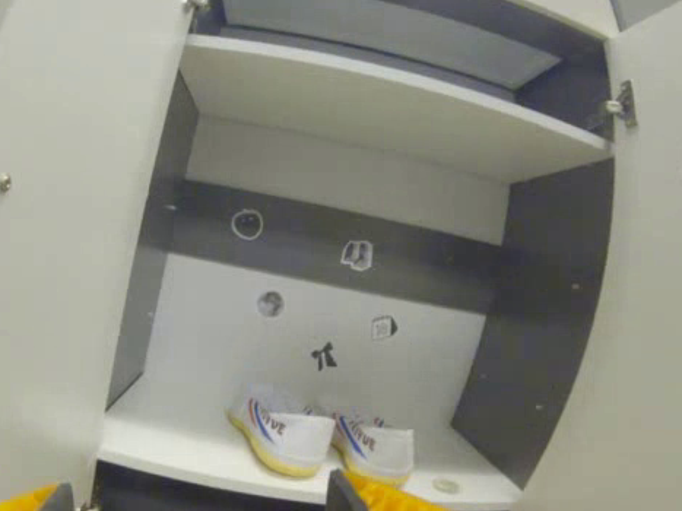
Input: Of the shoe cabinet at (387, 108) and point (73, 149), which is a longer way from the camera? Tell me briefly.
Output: The more distant is the shoe cabinet at (387, 108).
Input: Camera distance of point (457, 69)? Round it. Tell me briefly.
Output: Estimated at 29 in.
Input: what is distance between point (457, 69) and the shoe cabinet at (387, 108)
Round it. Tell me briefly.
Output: About 11 in apart.
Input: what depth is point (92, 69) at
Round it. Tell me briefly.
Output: Roughly 9 in from the viewpoint.
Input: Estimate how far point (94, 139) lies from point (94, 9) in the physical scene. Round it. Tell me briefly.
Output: Close to 4 in.
